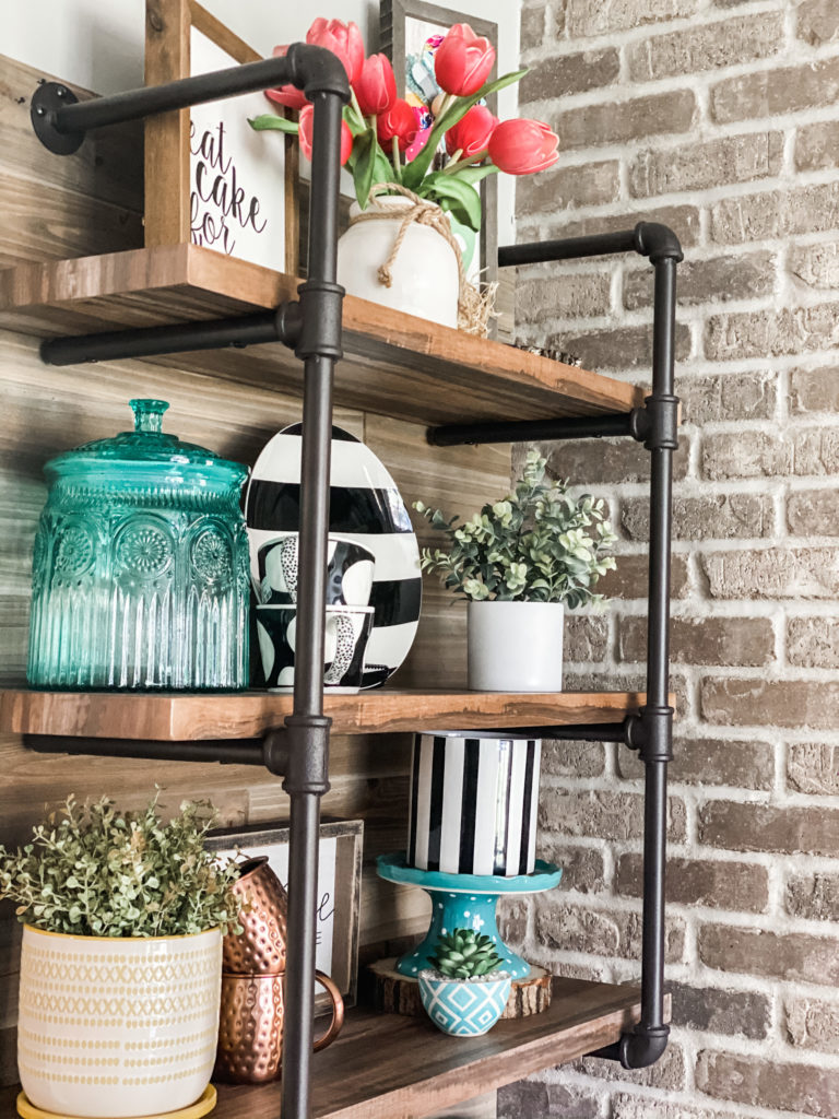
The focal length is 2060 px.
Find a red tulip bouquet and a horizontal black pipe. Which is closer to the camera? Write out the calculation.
Red tulip bouquet: at (403, 132), depth: about 186.7 cm
Horizontal black pipe: at (210, 87), depth: about 160.1 cm
Depths: 160.1 < 186.7
Closer to the camera: horizontal black pipe
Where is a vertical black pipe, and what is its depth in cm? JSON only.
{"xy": [658, 659], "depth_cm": 206.3}
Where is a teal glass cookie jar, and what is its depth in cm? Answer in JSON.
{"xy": [141, 565], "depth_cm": 165.0}
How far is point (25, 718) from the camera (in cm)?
160.0
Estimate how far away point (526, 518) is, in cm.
204.2
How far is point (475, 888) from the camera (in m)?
1.982
